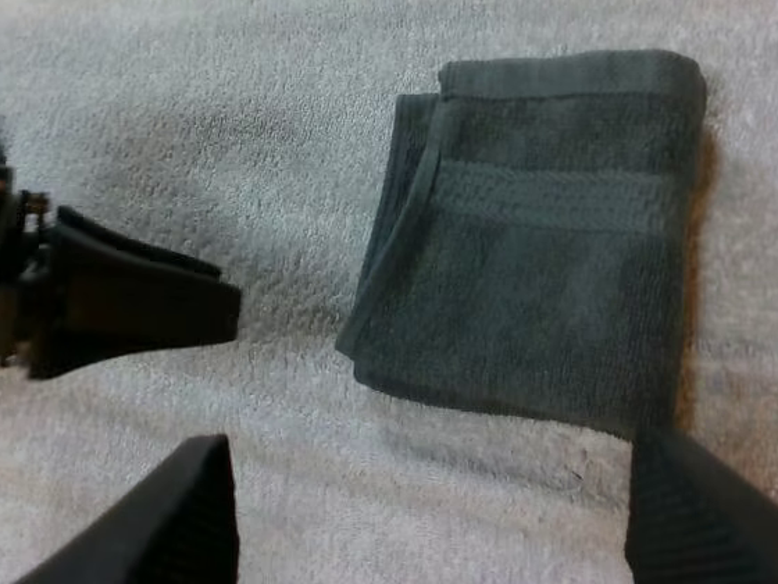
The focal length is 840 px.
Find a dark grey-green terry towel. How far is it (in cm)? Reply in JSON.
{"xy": [518, 292], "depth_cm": 35.2}
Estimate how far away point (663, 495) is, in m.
0.103
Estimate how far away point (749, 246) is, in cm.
34.0
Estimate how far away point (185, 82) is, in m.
0.496
